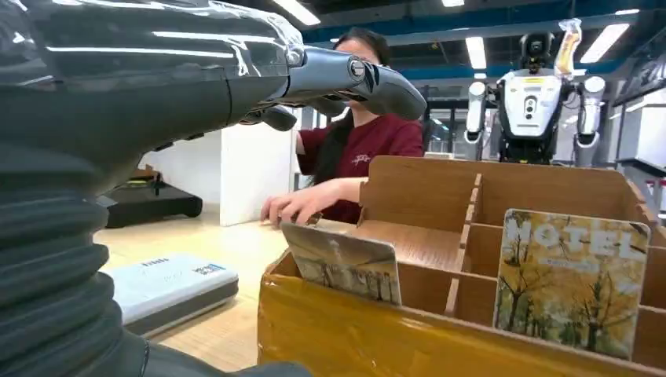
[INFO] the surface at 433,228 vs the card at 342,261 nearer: card at 342,261
